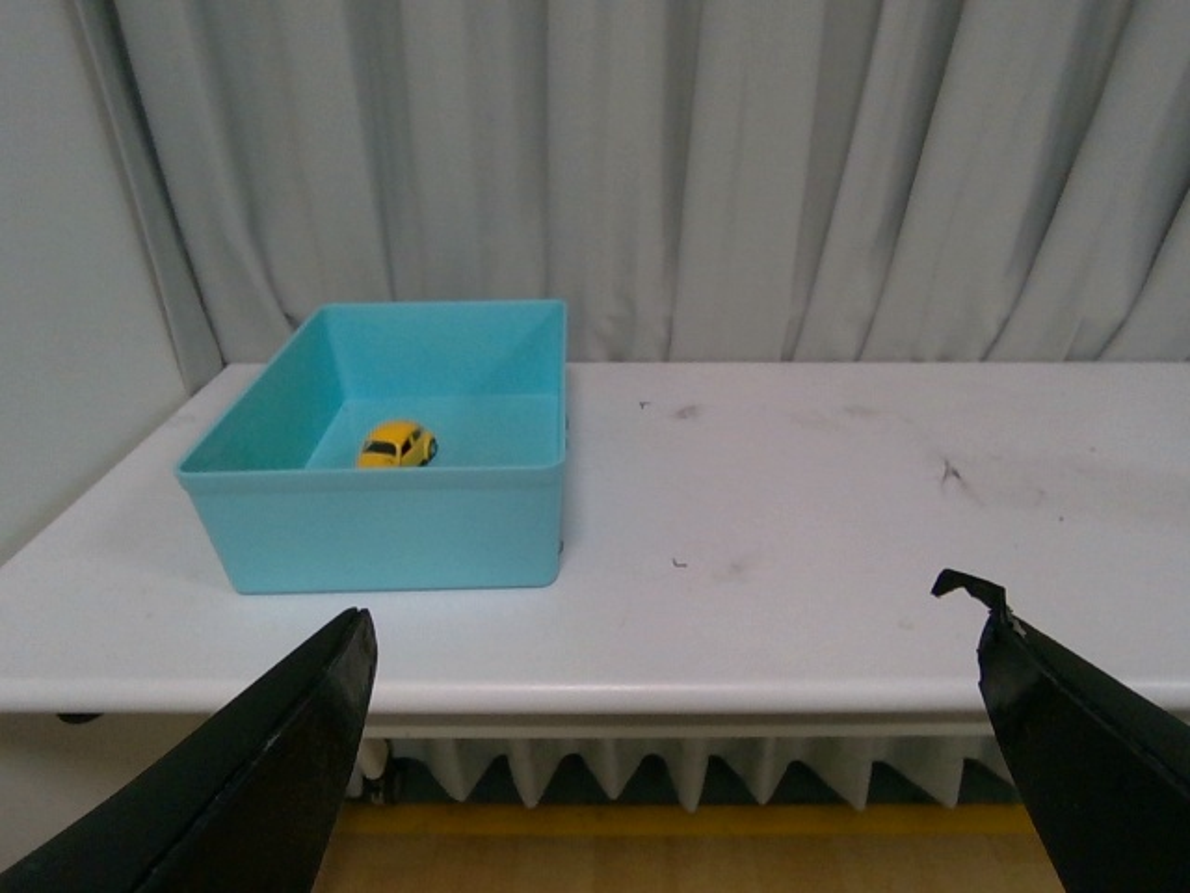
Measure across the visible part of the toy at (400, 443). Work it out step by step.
True span ≈ 6.1 cm
Edges: (362, 445), (435, 442)
Span in the image = sqrt((435 - 362)^2 + (445 - 442)^2) = 73 px
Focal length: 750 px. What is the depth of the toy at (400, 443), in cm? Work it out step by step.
Distance from the camera = focal length * true span / span in the image = 750 * 6.1 / 73 = 62.7 cm
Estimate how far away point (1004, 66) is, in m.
0.626
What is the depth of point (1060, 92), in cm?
64.5
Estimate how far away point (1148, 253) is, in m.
0.707
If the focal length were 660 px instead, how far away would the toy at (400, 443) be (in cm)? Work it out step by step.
Distance from the camera = focal length * true span / span in the image = 660 * 6.1 / 73 = 55.2 cm
